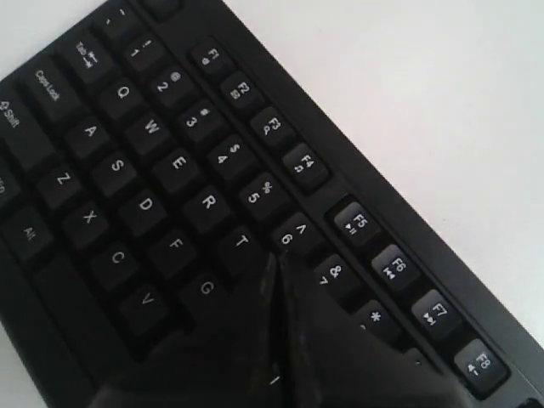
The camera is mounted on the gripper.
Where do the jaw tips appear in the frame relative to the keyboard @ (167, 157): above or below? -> In the frame, the jaw tips are below the keyboard @ (167, 157).
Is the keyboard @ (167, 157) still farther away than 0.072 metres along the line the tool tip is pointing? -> no
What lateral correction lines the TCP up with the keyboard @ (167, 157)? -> It comes to 1.6 inches to the left.
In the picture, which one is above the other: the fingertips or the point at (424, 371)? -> The fingertips appear above the point at (424, 371) in the picture.
